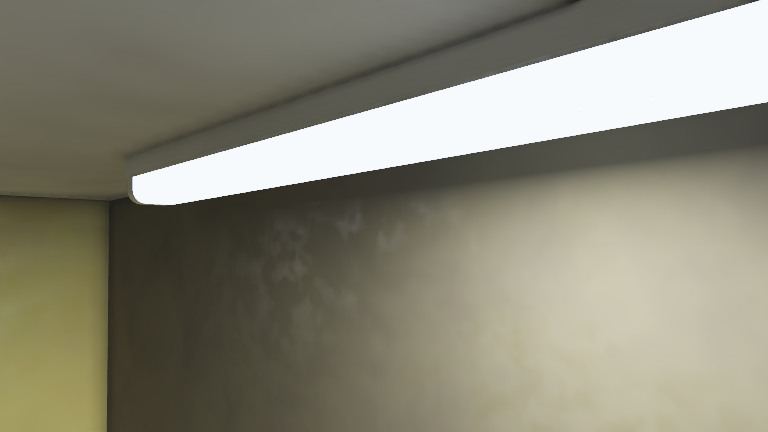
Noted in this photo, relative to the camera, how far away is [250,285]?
843 millimetres

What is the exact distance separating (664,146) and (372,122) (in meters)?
0.246

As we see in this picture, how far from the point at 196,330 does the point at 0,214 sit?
1.743 feet

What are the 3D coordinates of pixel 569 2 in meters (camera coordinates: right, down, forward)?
(0.108, -0.124, 0.303)

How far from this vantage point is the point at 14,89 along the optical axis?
431 mm

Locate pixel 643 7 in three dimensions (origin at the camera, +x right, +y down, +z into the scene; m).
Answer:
(0.137, -0.110, 0.275)

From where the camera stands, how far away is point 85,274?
3.977 ft

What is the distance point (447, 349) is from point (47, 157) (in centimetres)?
59.6

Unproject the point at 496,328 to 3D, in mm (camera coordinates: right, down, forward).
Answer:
(116, 116, 538)

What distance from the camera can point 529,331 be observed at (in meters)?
0.514

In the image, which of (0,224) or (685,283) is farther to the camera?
(0,224)

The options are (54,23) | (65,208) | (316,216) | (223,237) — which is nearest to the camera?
(54,23)

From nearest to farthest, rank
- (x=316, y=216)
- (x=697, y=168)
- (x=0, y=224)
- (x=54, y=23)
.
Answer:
(x=54, y=23)
(x=697, y=168)
(x=316, y=216)
(x=0, y=224)

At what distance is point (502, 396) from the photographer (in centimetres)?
53.1

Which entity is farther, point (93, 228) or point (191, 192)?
point (93, 228)

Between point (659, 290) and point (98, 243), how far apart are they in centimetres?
121.0

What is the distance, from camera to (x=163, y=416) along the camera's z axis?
40.64 inches

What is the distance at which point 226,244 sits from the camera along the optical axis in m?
0.896

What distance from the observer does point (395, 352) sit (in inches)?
24.80

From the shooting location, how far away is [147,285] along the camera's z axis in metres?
1.101

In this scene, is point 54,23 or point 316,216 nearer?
point 54,23

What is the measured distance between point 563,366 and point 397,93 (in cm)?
29.8

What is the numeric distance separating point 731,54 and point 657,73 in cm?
3.3
